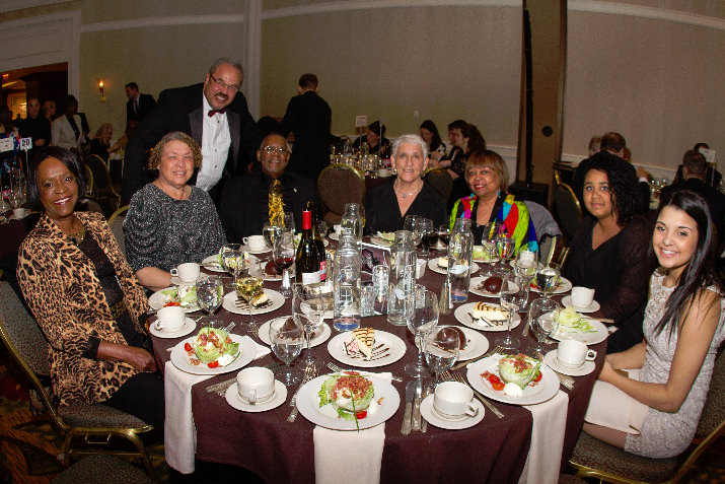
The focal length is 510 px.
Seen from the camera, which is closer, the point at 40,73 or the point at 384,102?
the point at 384,102

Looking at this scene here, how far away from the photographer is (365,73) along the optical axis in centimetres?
899

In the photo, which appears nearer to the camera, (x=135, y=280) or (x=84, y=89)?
(x=135, y=280)

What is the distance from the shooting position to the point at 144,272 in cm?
254

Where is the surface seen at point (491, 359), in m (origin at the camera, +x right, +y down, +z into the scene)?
(0.41, 0.38, 1.62)

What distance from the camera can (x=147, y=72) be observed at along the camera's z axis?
33.2 ft

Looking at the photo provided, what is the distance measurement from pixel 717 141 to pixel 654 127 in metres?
0.79

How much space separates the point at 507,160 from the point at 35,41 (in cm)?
974

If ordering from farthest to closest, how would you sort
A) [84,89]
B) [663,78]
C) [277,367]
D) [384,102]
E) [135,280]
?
[84,89], [384,102], [663,78], [135,280], [277,367]

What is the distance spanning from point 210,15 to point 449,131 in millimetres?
5672

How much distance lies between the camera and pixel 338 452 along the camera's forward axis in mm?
1316

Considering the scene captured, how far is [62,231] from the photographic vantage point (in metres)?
2.12

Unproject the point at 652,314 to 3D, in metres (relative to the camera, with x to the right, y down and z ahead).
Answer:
(1.12, 0.28, 1.94)

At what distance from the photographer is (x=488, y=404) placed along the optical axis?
4.71ft

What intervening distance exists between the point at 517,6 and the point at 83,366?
7.76m

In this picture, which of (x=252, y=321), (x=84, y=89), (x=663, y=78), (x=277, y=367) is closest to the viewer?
(x=277, y=367)

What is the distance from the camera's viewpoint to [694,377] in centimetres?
165

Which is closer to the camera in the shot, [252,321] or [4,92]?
[252,321]

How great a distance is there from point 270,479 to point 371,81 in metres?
8.31

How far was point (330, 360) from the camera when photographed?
1.65 m

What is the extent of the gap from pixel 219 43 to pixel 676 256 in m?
9.65

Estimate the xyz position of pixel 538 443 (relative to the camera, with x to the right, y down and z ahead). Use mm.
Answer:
(500, 572, 1433)

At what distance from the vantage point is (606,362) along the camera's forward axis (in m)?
1.79
